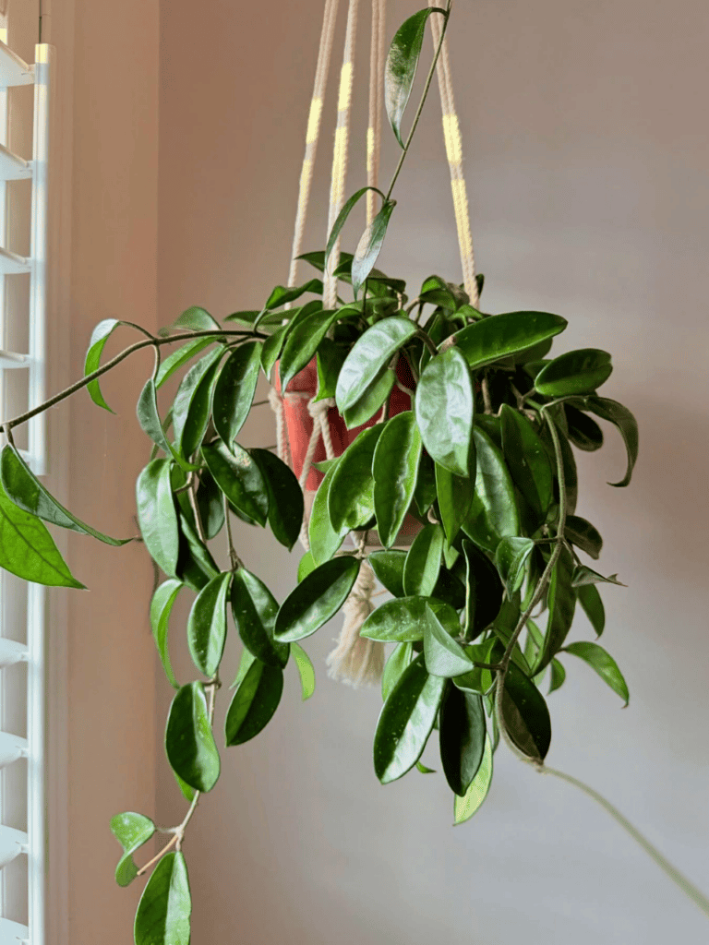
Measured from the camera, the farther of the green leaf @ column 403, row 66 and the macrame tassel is the macrame tassel.
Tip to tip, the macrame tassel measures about 88 millimetres.
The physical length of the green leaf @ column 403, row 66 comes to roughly 73 millimetres.
